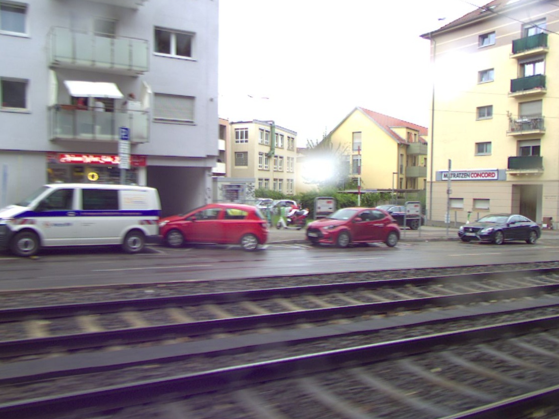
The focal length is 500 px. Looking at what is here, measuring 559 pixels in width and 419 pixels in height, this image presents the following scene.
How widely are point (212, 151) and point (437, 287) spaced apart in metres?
14.3

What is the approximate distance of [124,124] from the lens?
644 inches

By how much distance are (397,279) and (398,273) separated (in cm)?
112

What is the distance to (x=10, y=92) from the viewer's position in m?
17.9

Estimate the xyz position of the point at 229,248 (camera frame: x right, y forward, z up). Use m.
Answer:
(-1.66, 16.24, -1.25)

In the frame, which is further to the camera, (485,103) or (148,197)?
(485,103)

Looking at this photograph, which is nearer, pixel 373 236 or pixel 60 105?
pixel 60 105

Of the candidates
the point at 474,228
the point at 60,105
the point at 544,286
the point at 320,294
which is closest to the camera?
the point at 320,294

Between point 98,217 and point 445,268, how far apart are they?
30.3ft

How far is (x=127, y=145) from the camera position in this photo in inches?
648

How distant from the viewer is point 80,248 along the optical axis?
46.8 feet

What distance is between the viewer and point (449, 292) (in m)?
10.3

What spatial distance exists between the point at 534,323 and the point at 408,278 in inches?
135

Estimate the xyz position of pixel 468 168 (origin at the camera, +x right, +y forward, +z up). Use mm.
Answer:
(15219, 42503, 3257)

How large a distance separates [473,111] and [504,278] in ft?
109

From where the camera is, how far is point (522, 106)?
39176 millimetres

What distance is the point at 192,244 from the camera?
16815mm

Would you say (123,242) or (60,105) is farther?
(60,105)

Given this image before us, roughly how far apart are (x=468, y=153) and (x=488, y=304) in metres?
36.8

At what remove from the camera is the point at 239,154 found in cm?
6618

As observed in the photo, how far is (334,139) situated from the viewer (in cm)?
6437

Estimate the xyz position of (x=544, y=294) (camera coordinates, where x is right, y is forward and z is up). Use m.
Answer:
(5.01, 10.10, -1.55)

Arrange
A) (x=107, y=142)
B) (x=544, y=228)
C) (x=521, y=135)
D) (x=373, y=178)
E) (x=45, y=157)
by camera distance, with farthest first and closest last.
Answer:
1. (x=373, y=178)
2. (x=521, y=135)
3. (x=544, y=228)
4. (x=107, y=142)
5. (x=45, y=157)
